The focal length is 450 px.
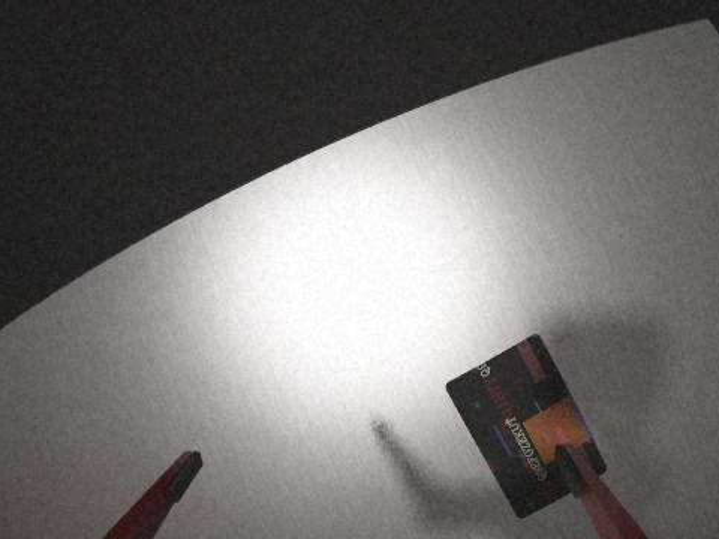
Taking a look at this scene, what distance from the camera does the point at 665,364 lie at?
0.626ft

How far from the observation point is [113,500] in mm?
248

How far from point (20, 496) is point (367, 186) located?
1.240ft

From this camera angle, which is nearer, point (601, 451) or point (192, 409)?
point (601, 451)

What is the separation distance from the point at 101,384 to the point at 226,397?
0.099m

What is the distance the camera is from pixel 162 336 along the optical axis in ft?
0.818

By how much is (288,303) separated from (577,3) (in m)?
1.011

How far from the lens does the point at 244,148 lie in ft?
3.062

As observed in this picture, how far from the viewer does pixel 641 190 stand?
0.202 metres

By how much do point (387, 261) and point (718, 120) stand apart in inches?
8.56

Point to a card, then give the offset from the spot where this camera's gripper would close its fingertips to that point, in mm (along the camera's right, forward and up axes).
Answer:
[523, 422], offset (78, 102, -30)

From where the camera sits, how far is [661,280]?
0.642 feet

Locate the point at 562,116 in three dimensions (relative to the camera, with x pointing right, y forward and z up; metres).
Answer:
(0.109, 0.215, 0.084)

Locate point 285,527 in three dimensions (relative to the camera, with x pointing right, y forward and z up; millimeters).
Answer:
(-45, 223, -145)

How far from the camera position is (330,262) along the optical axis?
0.232 meters

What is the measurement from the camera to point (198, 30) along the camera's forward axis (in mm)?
1009
